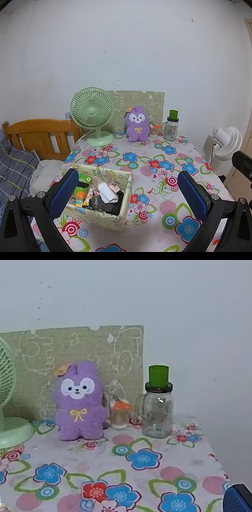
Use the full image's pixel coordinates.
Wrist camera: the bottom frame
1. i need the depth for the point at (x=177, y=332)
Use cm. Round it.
Approximately 79cm
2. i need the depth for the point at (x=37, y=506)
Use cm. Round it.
Approximately 47cm
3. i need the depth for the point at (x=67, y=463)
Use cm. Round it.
Approximately 61cm
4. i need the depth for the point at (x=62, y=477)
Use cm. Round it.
Approximately 56cm
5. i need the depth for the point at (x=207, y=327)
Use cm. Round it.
Approximately 79cm
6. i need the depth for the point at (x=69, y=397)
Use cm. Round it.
Approximately 72cm
